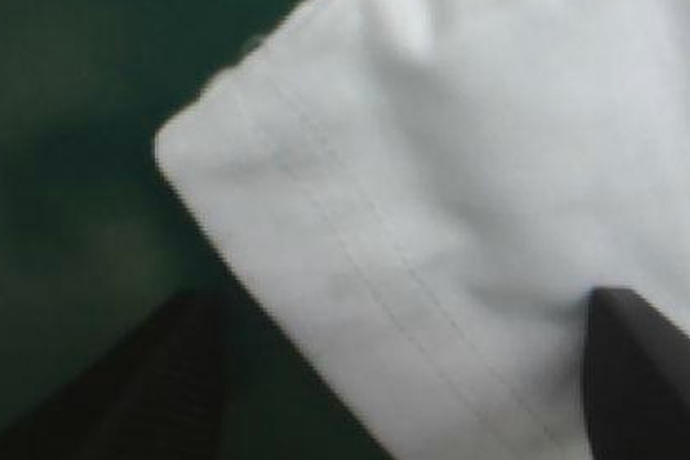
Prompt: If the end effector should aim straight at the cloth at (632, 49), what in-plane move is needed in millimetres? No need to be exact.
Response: 30 millimetres right, then 42 millimetres up

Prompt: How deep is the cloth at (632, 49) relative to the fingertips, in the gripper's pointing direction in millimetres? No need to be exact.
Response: 7 millimetres

